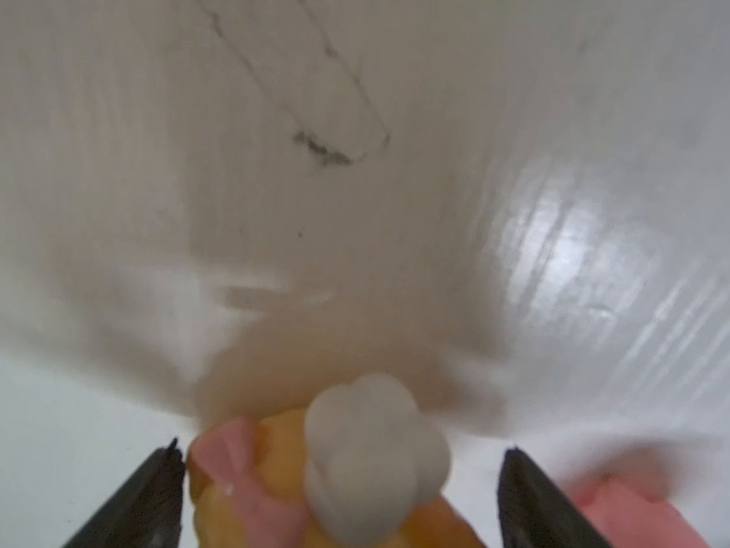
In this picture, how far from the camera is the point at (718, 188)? 70 mm.
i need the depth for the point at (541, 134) 66 mm.
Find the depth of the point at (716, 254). 78 mm.
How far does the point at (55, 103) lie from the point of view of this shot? 63 mm.
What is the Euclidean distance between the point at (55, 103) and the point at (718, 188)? 105 mm.
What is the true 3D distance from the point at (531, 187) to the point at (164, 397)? 90 mm.
